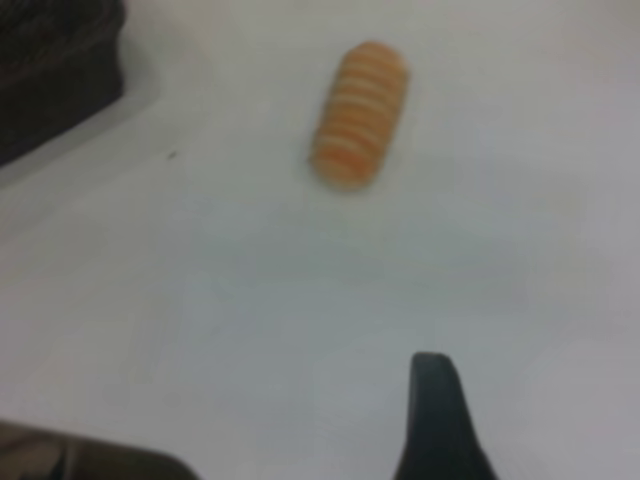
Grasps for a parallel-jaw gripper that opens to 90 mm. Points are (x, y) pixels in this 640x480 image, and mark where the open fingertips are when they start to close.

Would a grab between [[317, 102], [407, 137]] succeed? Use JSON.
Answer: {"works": true}

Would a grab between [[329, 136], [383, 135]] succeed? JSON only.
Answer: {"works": false, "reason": "too_narrow"}

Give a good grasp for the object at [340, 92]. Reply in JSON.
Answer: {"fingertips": [[313, 113], [407, 134]]}

